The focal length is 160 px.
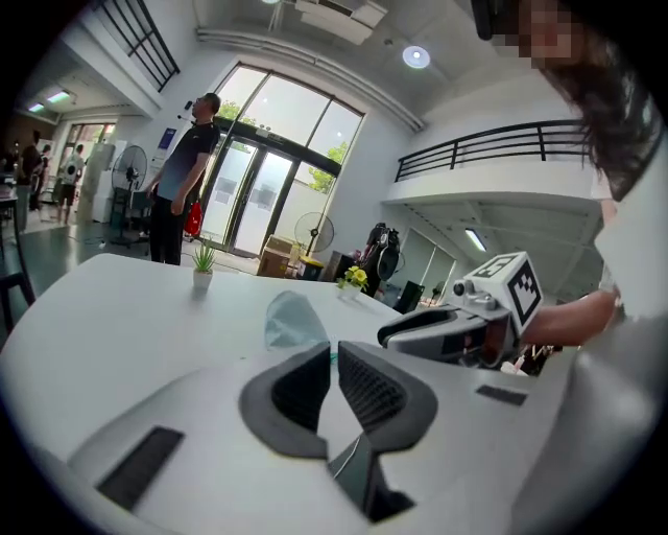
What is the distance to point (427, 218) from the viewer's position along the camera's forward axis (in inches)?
156.10

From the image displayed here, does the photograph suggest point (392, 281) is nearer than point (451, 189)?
No

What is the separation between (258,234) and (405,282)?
419.3cm

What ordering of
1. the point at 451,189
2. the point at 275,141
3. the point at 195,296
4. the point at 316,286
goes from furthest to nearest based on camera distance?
the point at 275,141 > the point at 451,189 > the point at 316,286 > the point at 195,296

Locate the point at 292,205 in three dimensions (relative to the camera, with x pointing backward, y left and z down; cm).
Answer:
(-325.4, 91.0, -132.7)

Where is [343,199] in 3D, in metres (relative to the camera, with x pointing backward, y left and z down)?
(-3.255, -0.206, -1.453)

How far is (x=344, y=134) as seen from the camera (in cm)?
311.0

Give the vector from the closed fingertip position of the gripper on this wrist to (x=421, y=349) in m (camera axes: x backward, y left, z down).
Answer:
(-0.025, -0.079, 0.031)

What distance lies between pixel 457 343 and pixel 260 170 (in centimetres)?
379.7

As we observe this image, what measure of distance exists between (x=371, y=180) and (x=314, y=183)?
1293 millimetres

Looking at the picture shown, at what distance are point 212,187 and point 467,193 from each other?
4.521 m

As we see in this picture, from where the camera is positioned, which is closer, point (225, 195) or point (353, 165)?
point (225, 195)

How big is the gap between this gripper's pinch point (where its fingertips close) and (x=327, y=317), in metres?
0.405

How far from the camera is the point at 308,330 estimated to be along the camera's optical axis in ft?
1.079

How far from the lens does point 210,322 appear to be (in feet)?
0.852

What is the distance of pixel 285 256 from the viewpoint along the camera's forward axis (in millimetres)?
2670

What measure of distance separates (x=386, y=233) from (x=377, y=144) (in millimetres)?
2660

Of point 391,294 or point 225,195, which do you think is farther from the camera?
point 391,294

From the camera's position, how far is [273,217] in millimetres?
3157

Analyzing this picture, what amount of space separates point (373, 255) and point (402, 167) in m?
2.800

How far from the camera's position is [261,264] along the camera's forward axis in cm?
257.7

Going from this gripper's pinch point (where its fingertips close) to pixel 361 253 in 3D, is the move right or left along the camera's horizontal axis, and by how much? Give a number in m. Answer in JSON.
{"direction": "right", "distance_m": 0.567}

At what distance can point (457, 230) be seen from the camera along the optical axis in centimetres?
351.0

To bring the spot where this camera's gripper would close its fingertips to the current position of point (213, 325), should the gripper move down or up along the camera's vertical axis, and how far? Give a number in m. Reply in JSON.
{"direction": "down", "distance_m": 0.065}

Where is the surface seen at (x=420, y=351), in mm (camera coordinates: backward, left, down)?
(-136, -86, 86)

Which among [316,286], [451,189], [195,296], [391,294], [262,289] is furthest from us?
[391,294]

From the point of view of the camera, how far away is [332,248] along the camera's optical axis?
340.7 cm
